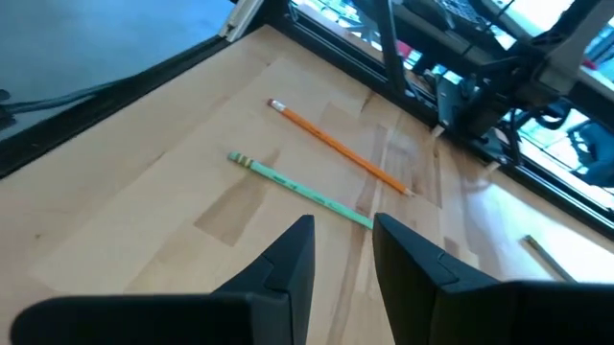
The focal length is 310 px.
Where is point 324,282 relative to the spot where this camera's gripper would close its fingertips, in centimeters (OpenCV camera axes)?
(-0.1, 6.0, 11.6)

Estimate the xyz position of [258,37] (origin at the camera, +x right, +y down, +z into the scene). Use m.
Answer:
(-0.072, -0.185, 0.421)

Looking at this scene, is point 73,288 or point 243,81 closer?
point 73,288

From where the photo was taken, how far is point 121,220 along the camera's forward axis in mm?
188

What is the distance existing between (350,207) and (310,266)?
0.208 metres

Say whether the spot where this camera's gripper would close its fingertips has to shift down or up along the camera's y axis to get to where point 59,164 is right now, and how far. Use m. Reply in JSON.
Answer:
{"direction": "up", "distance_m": 0.024}

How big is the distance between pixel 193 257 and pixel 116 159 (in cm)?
8.8

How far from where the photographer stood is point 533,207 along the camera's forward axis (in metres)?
0.472

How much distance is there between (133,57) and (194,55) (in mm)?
62

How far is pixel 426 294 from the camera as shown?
63 millimetres

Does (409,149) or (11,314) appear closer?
(11,314)

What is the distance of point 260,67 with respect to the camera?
374 millimetres

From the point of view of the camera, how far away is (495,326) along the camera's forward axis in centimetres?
4.3

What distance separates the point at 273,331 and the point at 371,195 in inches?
10.86

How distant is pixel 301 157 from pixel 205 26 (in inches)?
8.48

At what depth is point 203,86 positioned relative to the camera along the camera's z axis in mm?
303

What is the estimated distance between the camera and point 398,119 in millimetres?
455

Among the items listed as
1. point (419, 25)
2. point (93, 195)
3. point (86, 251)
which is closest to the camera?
point (86, 251)

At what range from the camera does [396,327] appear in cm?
8.1

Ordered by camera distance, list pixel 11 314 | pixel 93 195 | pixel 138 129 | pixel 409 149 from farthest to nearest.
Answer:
1. pixel 409 149
2. pixel 138 129
3. pixel 93 195
4. pixel 11 314

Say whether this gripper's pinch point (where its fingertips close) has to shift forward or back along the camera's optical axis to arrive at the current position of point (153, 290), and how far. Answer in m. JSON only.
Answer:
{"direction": "forward", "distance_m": 0.063}

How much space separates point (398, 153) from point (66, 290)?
34.2cm

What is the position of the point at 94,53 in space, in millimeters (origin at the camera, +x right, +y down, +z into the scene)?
(-186, -103, 263)

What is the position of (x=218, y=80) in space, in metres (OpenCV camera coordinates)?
(-0.097, -0.096, 0.320)

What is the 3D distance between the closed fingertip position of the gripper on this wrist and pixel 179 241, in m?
0.130

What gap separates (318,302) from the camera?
21.3 cm
